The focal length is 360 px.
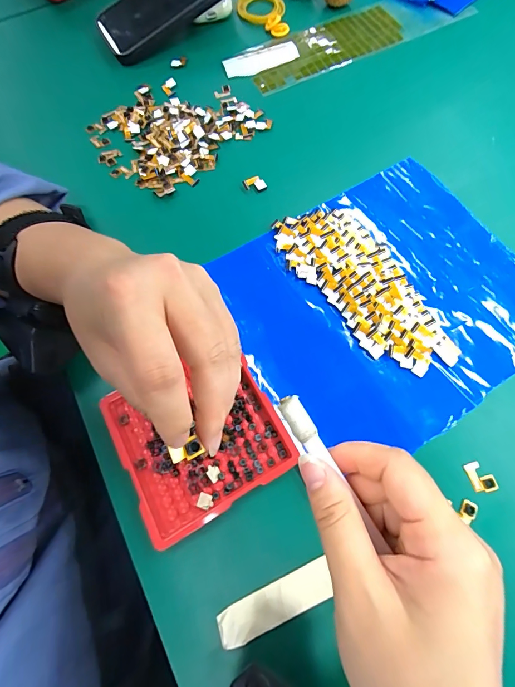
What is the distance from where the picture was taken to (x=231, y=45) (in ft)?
1.18

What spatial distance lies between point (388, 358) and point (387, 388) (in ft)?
0.07

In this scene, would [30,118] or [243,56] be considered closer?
[243,56]

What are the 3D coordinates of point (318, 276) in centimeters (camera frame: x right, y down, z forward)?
(4.9, -5.5, 28.0)

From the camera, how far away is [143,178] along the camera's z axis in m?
0.31

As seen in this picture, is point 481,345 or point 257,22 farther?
point 257,22

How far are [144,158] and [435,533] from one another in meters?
0.35

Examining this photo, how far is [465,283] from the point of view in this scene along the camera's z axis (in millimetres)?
272

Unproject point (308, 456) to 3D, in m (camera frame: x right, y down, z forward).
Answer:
(0.024, 0.050, 0.171)

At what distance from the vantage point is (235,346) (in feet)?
0.56

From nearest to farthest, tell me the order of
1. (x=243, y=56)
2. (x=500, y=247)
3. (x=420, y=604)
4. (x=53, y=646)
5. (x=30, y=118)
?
(x=420, y=604)
(x=53, y=646)
(x=500, y=247)
(x=243, y=56)
(x=30, y=118)

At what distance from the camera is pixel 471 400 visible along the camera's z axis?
9.78 inches

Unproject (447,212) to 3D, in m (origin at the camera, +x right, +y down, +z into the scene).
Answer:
(0.163, -0.113, 0.290)

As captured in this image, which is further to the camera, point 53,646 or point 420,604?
point 53,646

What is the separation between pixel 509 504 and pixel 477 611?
0.421ft

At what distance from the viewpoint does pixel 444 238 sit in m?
0.28

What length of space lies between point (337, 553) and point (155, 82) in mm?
429

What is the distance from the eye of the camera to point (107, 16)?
1.168 feet

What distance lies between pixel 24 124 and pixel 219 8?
277 mm

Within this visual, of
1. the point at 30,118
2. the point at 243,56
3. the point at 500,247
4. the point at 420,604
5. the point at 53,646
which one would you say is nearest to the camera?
the point at 420,604

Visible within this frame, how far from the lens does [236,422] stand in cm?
25.2

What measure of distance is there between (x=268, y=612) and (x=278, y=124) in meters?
0.38

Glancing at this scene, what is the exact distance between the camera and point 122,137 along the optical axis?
1.080 ft
